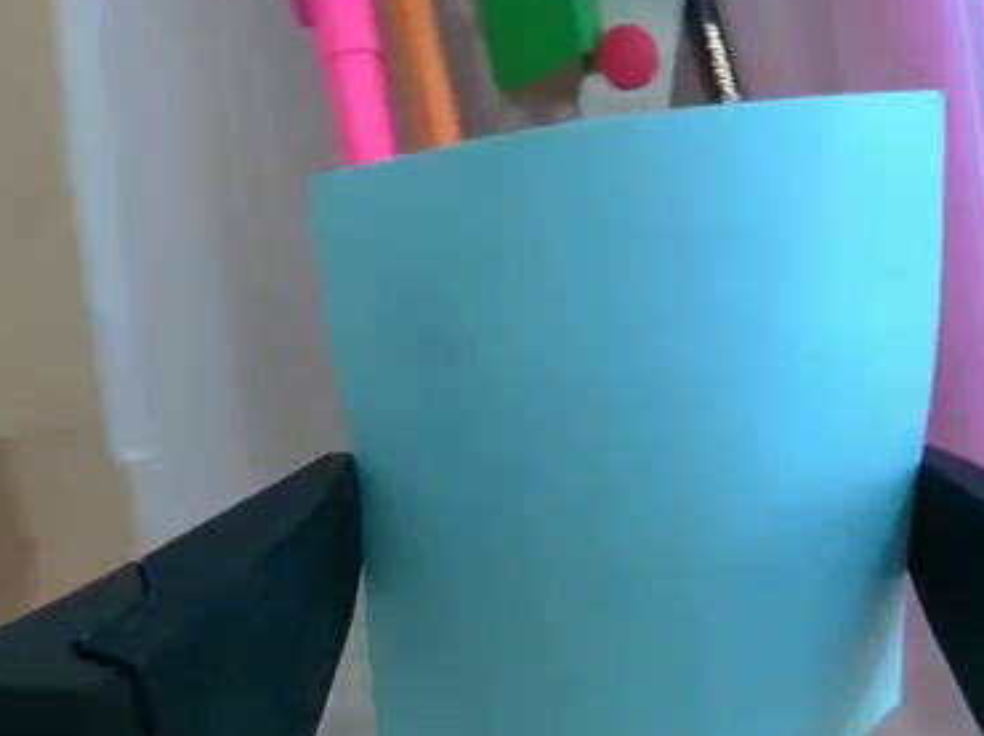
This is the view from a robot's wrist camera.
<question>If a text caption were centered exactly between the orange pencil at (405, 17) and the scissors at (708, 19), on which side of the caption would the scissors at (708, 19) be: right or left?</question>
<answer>right</answer>
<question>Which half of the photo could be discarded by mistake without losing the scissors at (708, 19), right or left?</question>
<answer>left</answer>
